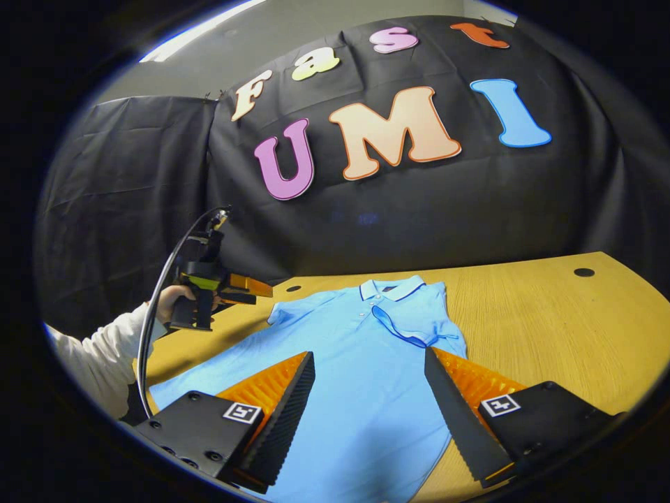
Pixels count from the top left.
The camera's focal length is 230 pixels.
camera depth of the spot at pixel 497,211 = 0.470 m
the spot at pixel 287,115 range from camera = 0.696 m
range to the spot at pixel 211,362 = 0.326 m
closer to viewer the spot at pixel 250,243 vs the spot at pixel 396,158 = The spot at pixel 396,158
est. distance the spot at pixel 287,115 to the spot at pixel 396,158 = 0.481 m
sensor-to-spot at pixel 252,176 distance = 0.845 m
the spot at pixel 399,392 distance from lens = 0.204 m
